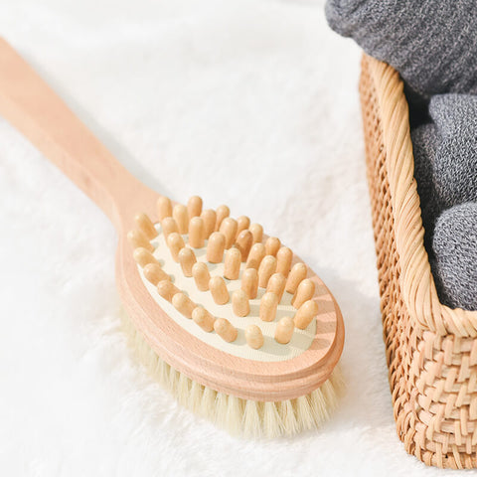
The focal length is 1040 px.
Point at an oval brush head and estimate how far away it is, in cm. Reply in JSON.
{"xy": [238, 321], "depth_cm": 42.6}
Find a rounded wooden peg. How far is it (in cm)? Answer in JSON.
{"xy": [295, 277], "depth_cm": 43.4}
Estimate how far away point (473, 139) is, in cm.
43.1
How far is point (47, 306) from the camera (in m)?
0.466
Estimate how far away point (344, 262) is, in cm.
49.9
